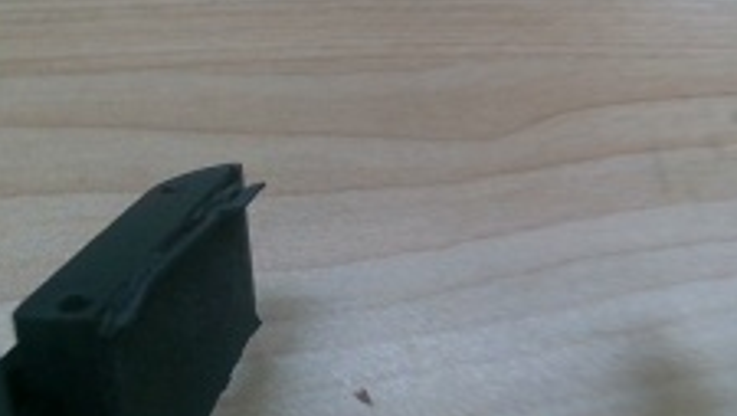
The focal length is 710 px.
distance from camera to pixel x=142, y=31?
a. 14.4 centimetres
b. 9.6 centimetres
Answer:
a.
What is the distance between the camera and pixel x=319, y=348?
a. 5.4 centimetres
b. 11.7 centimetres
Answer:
b.
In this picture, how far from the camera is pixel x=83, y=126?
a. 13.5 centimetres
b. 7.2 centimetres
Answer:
a.
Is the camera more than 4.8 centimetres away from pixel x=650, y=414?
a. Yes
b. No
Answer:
a.
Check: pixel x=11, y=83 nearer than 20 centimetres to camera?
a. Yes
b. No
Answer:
a.
